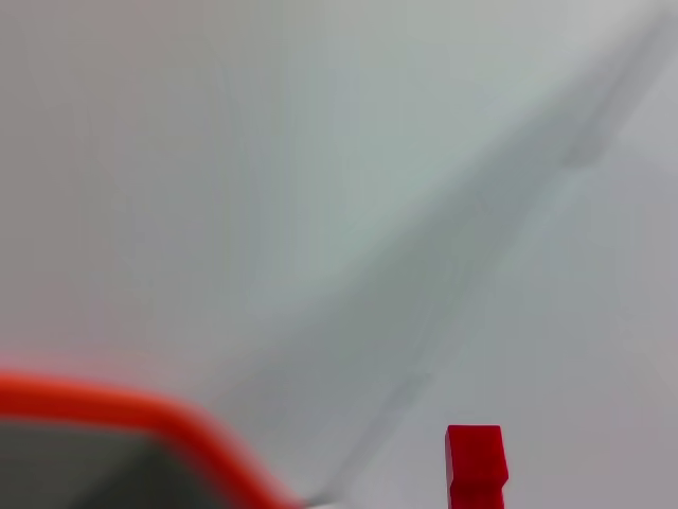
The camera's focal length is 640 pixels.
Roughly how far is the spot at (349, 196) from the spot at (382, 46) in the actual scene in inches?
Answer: 4.9 in.
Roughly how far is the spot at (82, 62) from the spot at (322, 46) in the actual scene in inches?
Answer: 6.5 in.
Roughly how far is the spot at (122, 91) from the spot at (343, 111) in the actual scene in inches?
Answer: 7.2 in.
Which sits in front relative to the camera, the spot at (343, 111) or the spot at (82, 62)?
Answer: The spot at (82, 62).
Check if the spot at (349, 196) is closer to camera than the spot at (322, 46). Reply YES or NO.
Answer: NO.
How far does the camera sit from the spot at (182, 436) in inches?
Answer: 19.3 in.
